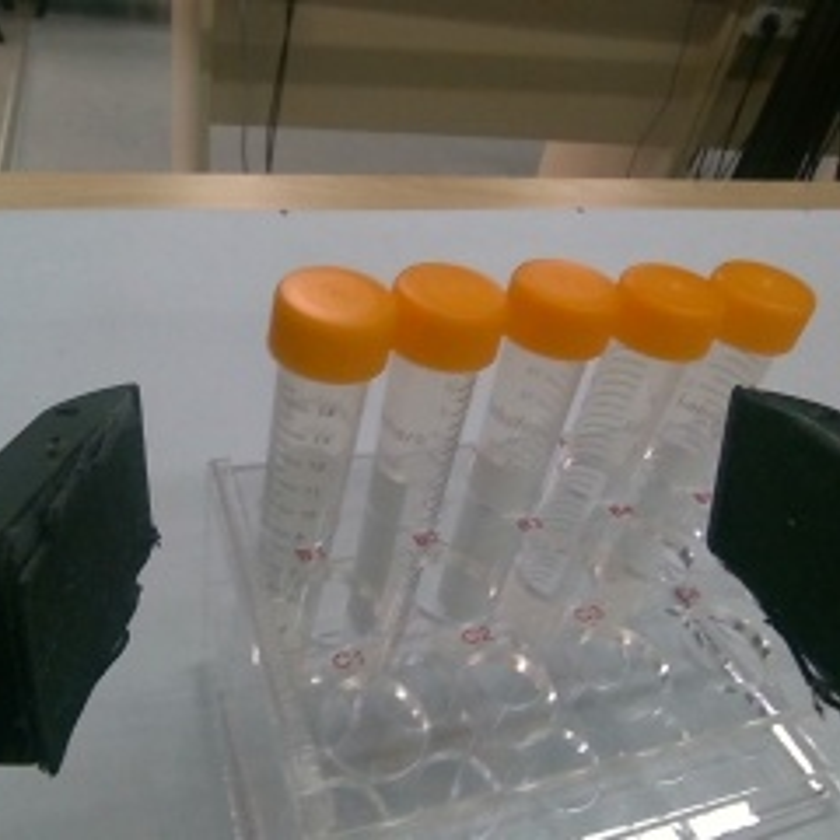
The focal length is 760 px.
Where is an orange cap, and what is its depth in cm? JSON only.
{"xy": [330, 337], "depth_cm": 12.7}
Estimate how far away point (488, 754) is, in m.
0.181
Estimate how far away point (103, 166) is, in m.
2.155
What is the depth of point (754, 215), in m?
0.539
